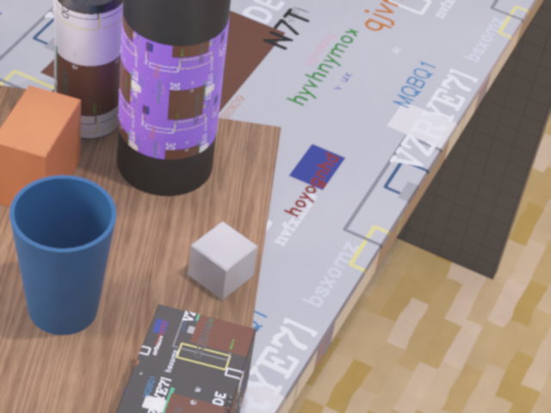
est. distance the cube seen at (222, 260) to pixel (157, 101): 12.4 centimeters
depth at the cube seen at (222, 260): 100.2 centimeters
pixel (176, 104) z distance from camera: 101.9 centimeters
the cup seen at (63, 273) observed depth: 92.4 centimeters
true distance the cup seen at (63, 273) to the box seen at (39, 140): 13.8 centimeters
farther item, the box seen at (39, 140) vs pixel (304, 107): pixel (304, 107)
